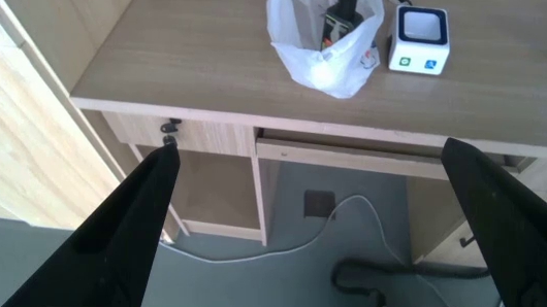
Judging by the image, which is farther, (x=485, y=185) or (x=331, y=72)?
(x=331, y=72)

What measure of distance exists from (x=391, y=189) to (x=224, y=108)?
85.8cm

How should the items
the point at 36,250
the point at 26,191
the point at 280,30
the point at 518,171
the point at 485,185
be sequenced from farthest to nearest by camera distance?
the point at 36,250, the point at 26,191, the point at 518,171, the point at 280,30, the point at 485,185

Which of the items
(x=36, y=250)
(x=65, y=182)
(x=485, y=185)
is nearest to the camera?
(x=485, y=185)

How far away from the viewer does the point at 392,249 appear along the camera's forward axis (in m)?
1.089

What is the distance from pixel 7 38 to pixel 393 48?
1.842ft

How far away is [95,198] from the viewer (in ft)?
2.798

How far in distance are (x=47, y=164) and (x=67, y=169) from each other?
0.125 feet

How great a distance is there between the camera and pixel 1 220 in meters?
1.187

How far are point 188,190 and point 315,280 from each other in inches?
19.05

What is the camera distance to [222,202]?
107.9 centimetres

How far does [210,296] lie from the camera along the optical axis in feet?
3.337

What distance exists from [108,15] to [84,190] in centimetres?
40.8

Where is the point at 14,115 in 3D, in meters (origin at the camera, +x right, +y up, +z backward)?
(-0.449, 0.065, -0.609)

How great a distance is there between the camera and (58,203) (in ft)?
2.972

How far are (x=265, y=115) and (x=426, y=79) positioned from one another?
286 millimetres

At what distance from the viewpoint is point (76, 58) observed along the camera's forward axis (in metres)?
0.581

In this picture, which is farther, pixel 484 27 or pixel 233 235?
pixel 233 235

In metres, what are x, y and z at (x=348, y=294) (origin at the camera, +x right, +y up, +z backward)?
(0.222, -0.418, -1.009)

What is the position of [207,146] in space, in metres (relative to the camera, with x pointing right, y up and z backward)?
(-0.123, 0.012, -0.653)

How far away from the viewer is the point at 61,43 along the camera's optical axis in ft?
1.779

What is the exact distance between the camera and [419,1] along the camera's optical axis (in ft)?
2.406

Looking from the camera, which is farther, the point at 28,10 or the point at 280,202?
the point at 280,202
